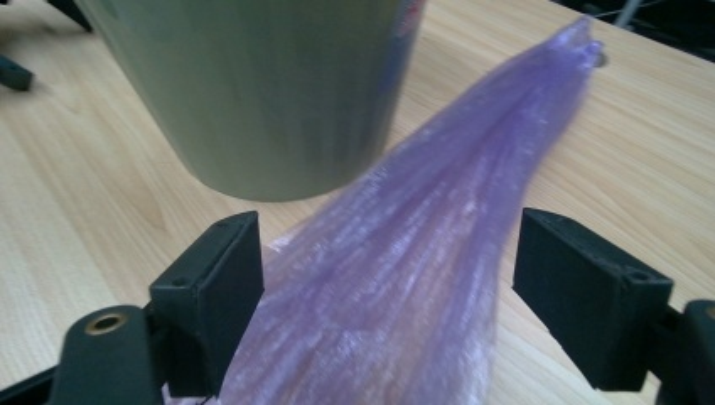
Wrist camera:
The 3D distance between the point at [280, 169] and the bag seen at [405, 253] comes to 0.088 m.
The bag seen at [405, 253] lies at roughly 0.217 m from the camera.
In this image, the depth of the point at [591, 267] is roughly 0.072 m.
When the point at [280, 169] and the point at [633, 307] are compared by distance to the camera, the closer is the point at [633, 307].
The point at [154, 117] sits 0.206 m from the camera.
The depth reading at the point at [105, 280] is 0.198 m.
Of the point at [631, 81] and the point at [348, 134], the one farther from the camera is the point at [631, 81].
